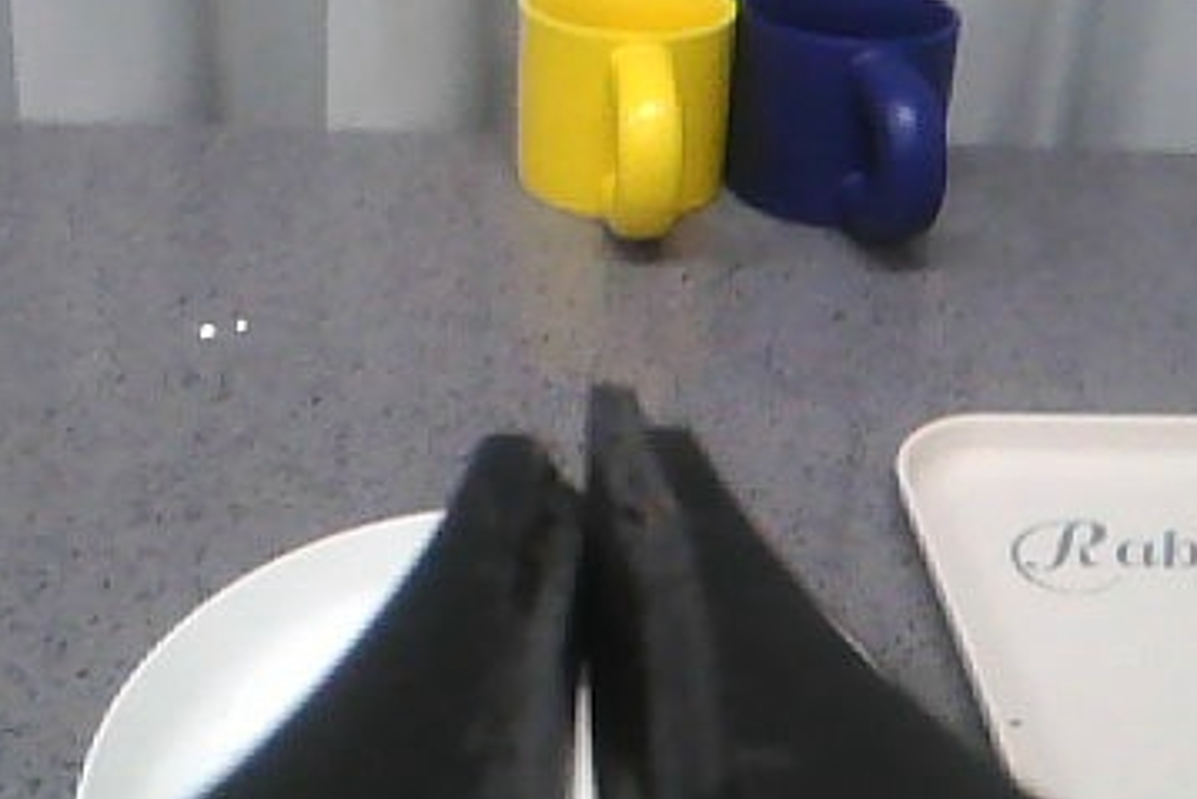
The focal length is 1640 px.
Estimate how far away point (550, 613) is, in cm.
9.8
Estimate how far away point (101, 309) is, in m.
0.57
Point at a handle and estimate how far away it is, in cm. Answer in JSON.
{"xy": [646, 98], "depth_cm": 60.0}
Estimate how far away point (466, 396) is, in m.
0.53
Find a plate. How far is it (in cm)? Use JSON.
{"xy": [245, 660], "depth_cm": 40.2}
